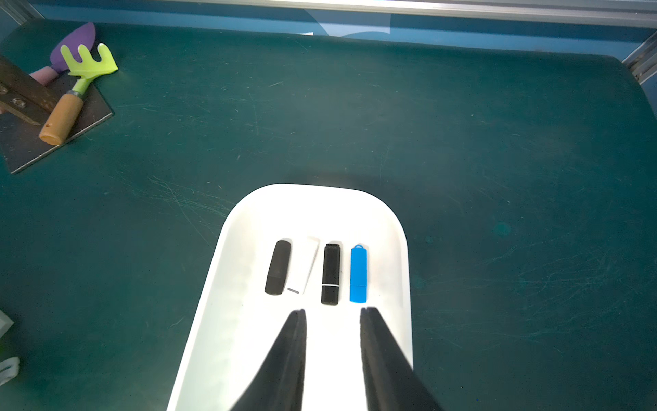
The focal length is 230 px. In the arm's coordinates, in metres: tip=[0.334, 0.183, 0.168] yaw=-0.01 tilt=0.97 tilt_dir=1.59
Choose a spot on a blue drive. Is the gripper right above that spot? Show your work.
Blue drive: at (358, 274)
Going straight down, the gripper lands at: (333, 331)
Gap right in the picture ≈ 0.026 m
Gap up in the picture ≈ 0.052 m
Picture right, in the arm's axes = (cos(yaw), sin(yaw)) = (cos(-0.01), sin(-0.01)) = (1.000, -0.010)
Picture up, in the arm's axes = (-sin(yaw), cos(yaw)) = (0.010, 1.000)
Move = gap right · picture right + gap up · picture up = 0.026 · (1.000, -0.010) + 0.052 · (0.010, 1.000) = (0.027, 0.052) m
Target = tip + move = (0.334, 0.183) + (0.027, 0.052) = (0.361, 0.235) m
Length of the move = √(0.027² + 0.052²) = 0.059 m
Lined up (within 0.02 m)? 0.059 ≥ 0.02, so no
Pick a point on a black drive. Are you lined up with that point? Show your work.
Black drive: at (331, 274)
Going straight down, the gripper lands at: (333, 331)
Gap right in the picture ≈ -0.003 m
Gap up in the picture ≈ 0.051 m
Picture right, in the arm's axes = (cos(yaw), sin(yaw)) = (cos(-0.01), sin(-0.01)) = (1.000, -0.010)
Picture up, in the arm's axes = (-sin(yaw), cos(yaw)) = (0.010, 1.000)
Move = gap right · picture right + gap up · picture up = -0.003 · (1.000, -0.010) + 0.051 · (0.010, 1.000) = (-0.002, 0.051) m
Target = tip + move = (0.334, 0.183) + (-0.002, 0.051) = (0.332, 0.234) m
Length of the move = √((-0.002)² + 0.051²) = 0.051 m
Lined up (within 0.02 m)? 0.051 ≥ 0.02, so no
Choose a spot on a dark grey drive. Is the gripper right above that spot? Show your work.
Dark grey drive: at (278, 266)
Going straight down, the gripper lands at: (333, 331)
Gap right in the picture ≈ -0.060 m
Gap up in the picture ≈ 0.057 m
Picture right, in the arm's axes = (cos(yaw), sin(yaw)) = (cos(-0.01), sin(-0.01)) = (1.000, -0.010)
Picture up, in the arm's axes = (-sin(yaw), cos(yaw)) = (0.010, 1.000)
Move = gap right · picture right + gap up · picture up = -0.060 · (1.000, -0.010) + 0.057 · (0.010, 1.000) = (-0.059, 0.058) m
Target = tip + move = (0.334, 0.183) + (-0.059, 0.058) = (0.275, 0.241) m
Length of the move = √((-0.059)² + 0.058²) = 0.083 m
Lined up (within 0.02 m)? 0.083 ≥ 0.02, so no
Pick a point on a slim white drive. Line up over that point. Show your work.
Slim white drive: at (306, 265)
Going straight down, the gripper lands at: (333, 331)
Gap right in the picture ≈ -0.031 m
Gap up in the picture ≈ 0.060 m
Picture right, in the arm's axes = (cos(yaw), sin(yaw)) = (cos(-0.01), sin(-0.01)) = (1.000, -0.010)
Picture up, in the arm's axes = (-sin(yaw), cos(yaw)) = (0.010, 1.000)
Move = gap right · picture right + gap up · picture up = -0.031 · (1.000, -0.010) + 0.060 · (0.010, 1.000) = (-0.030, 0.060) m
Target = tip + move = (0.334, 0.183) + (-0.030, 0.060) = (0.304, 0.243) m
Length of the move = √((-0.030)² + 0.060²) = 0.067 m
Lined up before moving (within 0.02 m)? 0.067 ≥ 0.02, so no
